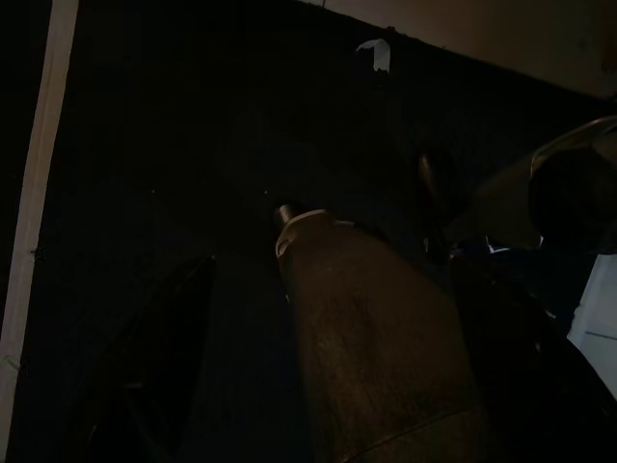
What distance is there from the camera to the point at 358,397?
0.344 ft

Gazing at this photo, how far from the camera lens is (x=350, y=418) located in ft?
0.33

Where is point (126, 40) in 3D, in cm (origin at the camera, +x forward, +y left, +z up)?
(54.4, 25.8, 26.4)

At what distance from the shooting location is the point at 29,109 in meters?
0.53

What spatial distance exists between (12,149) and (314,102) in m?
0.42

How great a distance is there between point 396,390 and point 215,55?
1.873ft

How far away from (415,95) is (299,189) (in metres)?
0.23

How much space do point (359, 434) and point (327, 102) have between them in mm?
553

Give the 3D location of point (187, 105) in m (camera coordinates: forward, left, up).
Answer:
(0.567, 0.180, 0.181)

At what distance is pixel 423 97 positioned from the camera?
24.11 inches

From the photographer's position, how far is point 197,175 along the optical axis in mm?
580

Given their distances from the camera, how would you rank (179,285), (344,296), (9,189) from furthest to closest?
(9,189) → (344,296) → (179,285)

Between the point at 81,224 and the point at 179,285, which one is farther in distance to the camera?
the point at 81,224

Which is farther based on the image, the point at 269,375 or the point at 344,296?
the point at 269,375

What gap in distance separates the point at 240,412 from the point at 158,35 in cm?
58.2

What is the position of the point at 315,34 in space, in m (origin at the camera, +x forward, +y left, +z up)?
(0.577, -0.005, 0.289)

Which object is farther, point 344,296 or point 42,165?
point 42,165

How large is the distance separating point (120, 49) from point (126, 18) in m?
0.04

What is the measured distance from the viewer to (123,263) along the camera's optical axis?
0.58 metres

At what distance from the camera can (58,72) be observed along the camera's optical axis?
534 mm

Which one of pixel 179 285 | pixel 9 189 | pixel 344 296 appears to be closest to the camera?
pixel 179 285

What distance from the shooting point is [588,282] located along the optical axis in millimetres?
697

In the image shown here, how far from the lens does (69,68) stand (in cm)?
53.6
